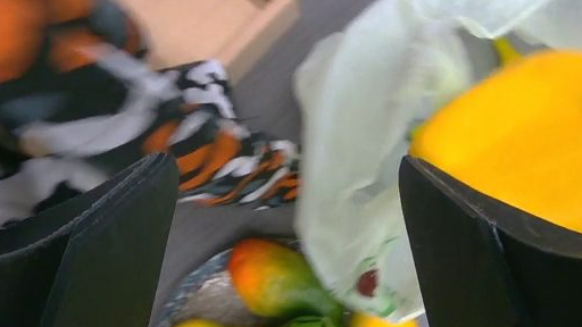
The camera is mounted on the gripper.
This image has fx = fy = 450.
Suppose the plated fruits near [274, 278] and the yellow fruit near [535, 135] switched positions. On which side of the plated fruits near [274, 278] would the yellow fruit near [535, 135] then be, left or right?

Left

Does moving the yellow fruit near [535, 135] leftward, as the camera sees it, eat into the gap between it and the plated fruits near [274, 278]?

Yes

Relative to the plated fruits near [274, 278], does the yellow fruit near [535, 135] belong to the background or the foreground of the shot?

The foreground

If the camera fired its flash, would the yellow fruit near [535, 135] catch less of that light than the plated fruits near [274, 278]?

No

